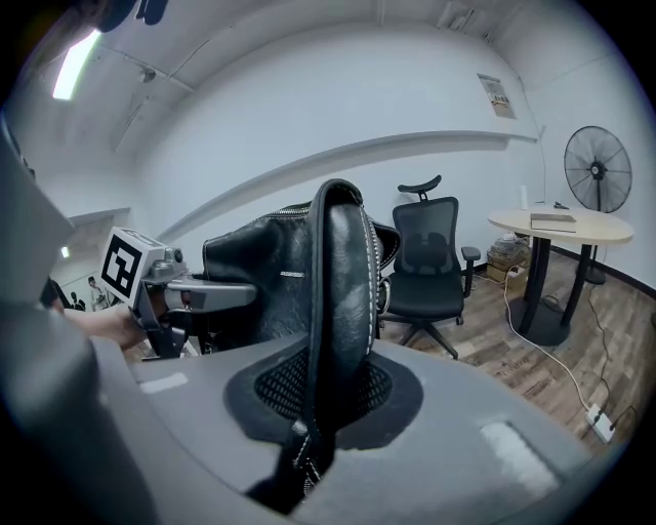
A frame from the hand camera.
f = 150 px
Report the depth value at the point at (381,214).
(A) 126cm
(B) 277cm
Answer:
(A) 126cm
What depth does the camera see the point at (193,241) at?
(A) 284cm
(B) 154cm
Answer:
(B) 154cm
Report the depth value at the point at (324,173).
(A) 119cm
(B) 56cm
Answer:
(A) 119cm
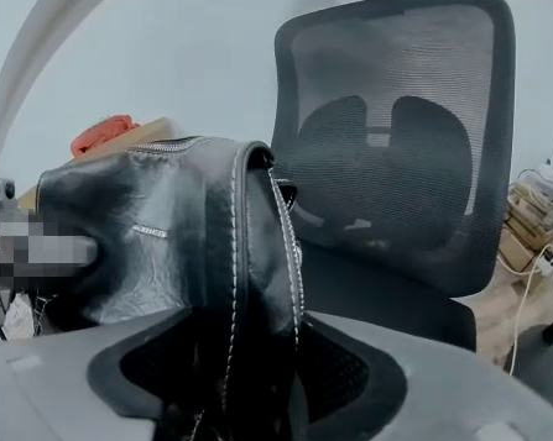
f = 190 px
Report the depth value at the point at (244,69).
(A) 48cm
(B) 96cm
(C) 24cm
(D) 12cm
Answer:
(A) 48cm
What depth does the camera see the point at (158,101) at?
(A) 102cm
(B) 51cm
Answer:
(B) 51cm
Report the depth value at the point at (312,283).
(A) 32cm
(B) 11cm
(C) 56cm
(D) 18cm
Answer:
(A) 32cm
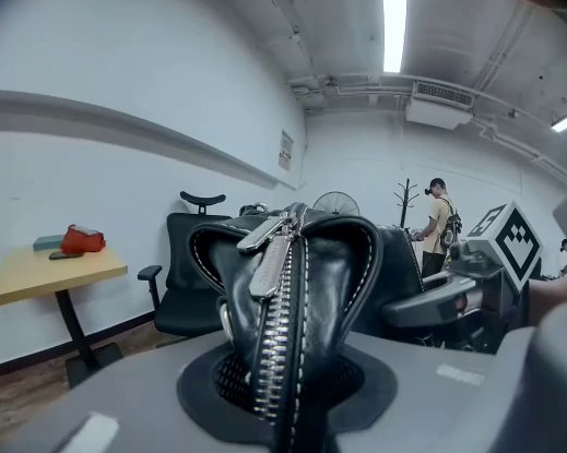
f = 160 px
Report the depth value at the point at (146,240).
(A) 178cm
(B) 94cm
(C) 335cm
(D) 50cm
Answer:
(B) 94cm
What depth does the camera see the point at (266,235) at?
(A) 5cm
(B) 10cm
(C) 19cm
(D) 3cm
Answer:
(B) 10cm
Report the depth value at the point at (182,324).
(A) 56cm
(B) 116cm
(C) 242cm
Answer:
(A) 56cm
